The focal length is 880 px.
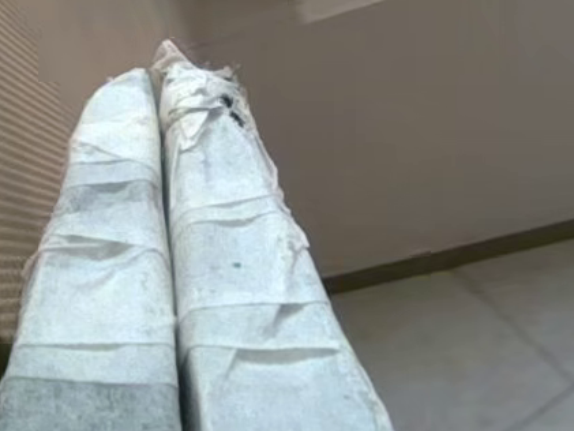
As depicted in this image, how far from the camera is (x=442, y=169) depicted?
2.694 feet

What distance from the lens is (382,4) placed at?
64.9cm

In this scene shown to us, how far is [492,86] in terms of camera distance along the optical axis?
0.741 meters

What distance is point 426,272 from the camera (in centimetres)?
97.8

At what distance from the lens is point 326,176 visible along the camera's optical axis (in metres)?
0.796

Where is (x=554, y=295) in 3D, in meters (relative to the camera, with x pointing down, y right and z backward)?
(0.075, 0.252, -0.943)

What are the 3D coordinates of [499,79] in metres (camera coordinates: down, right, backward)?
(-0.108, 0.161, -0.733)

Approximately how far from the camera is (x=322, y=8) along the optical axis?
2.042 feet

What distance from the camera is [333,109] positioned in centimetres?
72.5

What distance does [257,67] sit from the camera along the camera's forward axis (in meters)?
0.671

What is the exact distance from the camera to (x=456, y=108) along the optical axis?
755mm
